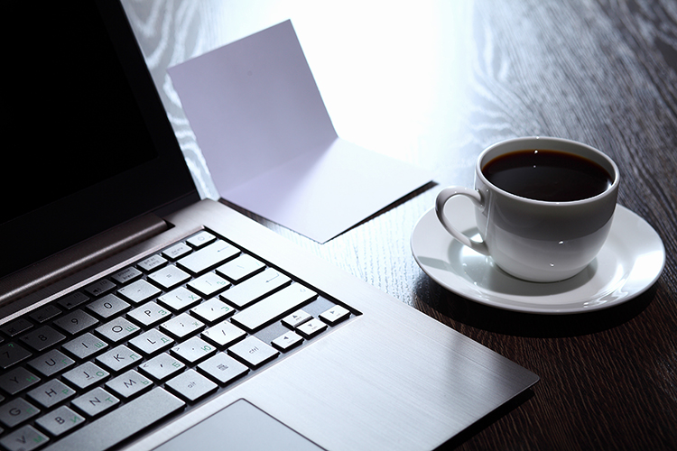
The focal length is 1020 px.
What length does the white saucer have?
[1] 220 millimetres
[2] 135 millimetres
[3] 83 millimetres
[2]
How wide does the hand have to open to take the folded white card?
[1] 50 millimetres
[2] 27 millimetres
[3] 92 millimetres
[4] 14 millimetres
[3]
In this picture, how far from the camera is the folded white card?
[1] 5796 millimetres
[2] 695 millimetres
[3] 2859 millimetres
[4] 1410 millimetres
[2]
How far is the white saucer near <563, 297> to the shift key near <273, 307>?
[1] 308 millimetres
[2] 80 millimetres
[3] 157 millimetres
[3]
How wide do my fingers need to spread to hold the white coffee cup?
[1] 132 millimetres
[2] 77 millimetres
[2]
